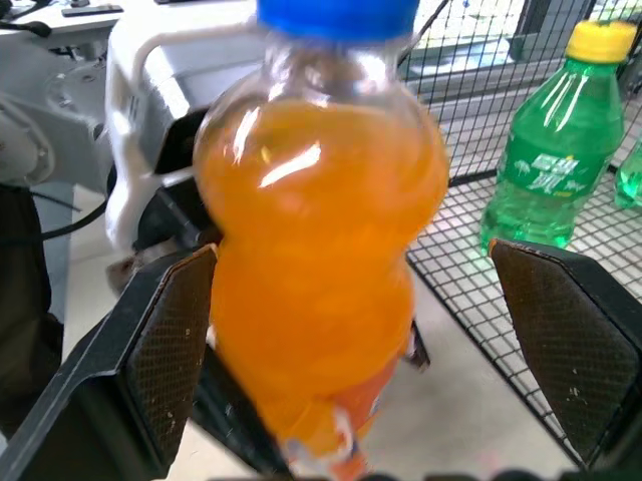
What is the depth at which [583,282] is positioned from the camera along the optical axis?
69 mm

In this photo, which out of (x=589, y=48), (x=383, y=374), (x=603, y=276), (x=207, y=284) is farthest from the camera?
(x=589, y=48)

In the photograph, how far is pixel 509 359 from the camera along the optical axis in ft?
0.78

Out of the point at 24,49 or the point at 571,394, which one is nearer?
the point at 571,394

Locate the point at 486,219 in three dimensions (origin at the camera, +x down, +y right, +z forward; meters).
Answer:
(-0.015, 0.129, 0.300)

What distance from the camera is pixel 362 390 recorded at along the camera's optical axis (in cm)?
11.3

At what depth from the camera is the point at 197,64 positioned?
0.09m

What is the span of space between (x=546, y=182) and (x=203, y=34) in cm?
23.0

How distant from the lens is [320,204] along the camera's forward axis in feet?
0.26

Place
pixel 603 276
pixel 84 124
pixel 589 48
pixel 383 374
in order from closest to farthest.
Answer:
1. pixel 603 276
2. pixel 383 374
3. pixel 84 124
4. pixel 589 48

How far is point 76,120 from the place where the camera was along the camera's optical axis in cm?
16.3

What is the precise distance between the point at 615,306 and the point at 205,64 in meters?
0.10

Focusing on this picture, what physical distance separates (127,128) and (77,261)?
0.788 ft

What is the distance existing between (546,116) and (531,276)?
0.652 feet

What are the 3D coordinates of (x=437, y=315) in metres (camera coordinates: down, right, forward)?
(0.051, 0.081, 0.264)

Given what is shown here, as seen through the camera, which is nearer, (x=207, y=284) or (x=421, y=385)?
(x=207, y=284)

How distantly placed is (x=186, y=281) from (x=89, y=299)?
235 millimetres

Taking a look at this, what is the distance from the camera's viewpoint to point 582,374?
6.8cm

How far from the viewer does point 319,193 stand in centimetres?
7.8

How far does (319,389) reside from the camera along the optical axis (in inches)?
4.22

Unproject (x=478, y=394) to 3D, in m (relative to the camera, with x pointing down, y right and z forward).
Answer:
(0.086, 0.091, 0.219)

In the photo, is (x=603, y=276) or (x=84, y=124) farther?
(x=84, y=124)

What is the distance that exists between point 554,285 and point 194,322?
7.2cm
